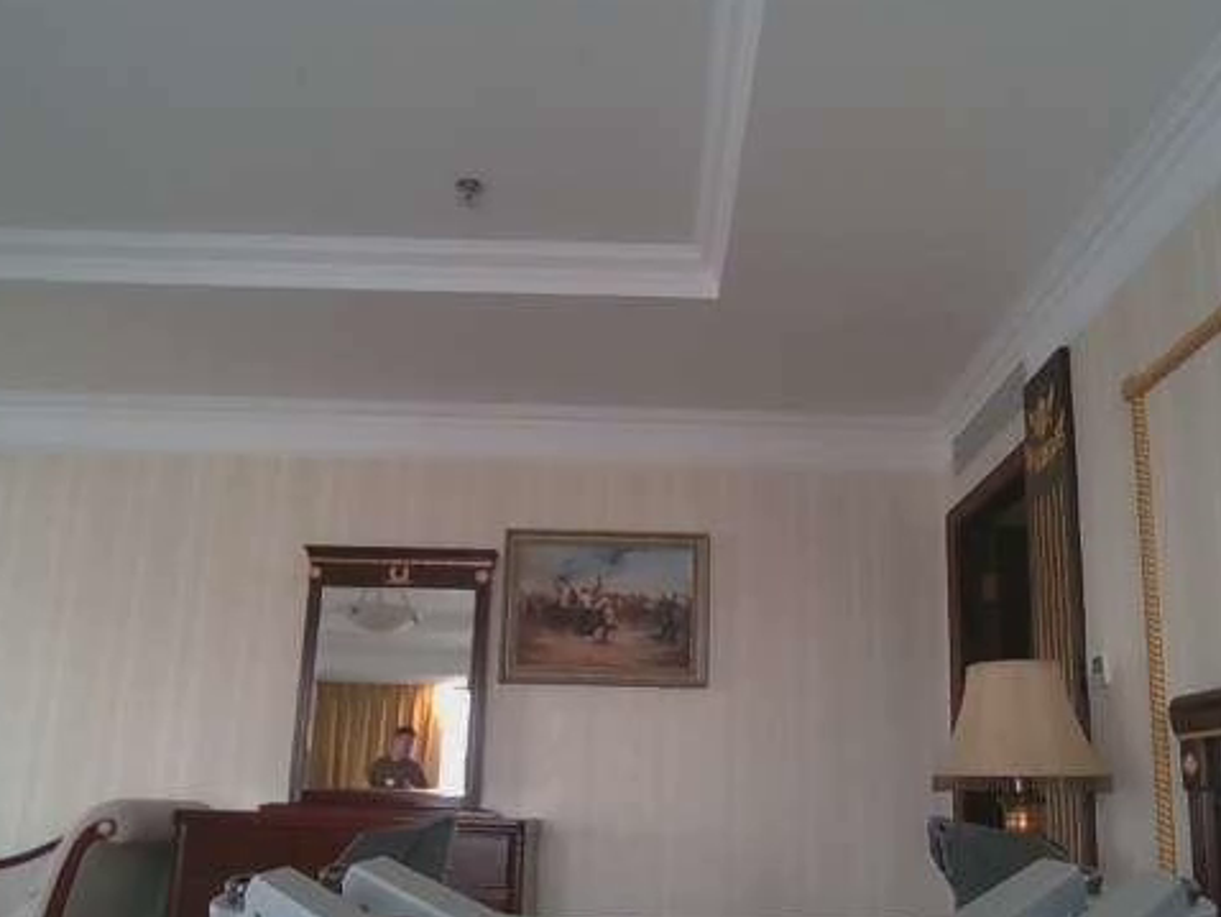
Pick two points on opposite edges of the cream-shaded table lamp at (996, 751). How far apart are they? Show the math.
Physical size ≈ 38.3 cm
Edge pixels: (933, 782), (1074, 715)
Size in pixels = √((1074 − 933)² + (782 − 715)²) = 156 px
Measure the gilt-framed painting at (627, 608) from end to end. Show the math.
Physical size ≈ 78.1 cm
Edge pixels: (508, 606), (710, 611)
Size in pixels = √((710 − 508)² + (611 − 606)²) = 202 px
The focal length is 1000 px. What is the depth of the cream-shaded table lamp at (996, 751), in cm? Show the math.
Distance = focal length × physical size ÷ size in pixels = 1000 × 38.3 ÷ 156 = 245.5 cm
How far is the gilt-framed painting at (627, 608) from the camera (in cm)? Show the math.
Distance = focal length × physical size ÷ size in pixels = 1000 × 78.1 ÷ 202 = 386.6 cm
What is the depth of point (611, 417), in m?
4.00
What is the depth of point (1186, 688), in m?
2.17
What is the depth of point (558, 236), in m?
3.00
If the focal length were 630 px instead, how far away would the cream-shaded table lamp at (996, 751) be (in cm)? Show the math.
Distance = focal length × physical size ÷ size in pixels = 630 × 38.3 ÷ 156 = 154.7 cm
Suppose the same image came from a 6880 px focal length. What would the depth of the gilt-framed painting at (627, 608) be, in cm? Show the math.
Distance = focal length × physical size ÷ size in pixels = 6880 × 78.1 ÷ 202 = 2660.0 cm
